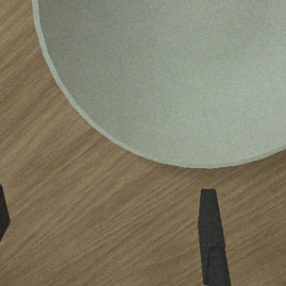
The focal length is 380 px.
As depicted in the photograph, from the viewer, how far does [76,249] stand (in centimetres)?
34.3

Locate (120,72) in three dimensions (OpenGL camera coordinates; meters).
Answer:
(-0.014, 0.046, -0.244)

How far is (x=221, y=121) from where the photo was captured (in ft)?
0.828

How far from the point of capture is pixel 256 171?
29.8 cm

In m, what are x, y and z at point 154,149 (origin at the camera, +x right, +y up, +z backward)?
(0.007, -0.004, -0.240)

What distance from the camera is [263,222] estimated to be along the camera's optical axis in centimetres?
32.4

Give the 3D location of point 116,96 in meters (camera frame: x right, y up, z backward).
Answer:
(-0.017, 0.030, -0.242)

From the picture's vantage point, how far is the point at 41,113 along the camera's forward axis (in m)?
0.278

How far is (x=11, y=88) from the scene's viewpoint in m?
0.269

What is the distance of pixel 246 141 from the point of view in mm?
243

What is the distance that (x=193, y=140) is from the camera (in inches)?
9.79

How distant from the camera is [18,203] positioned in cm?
31.9
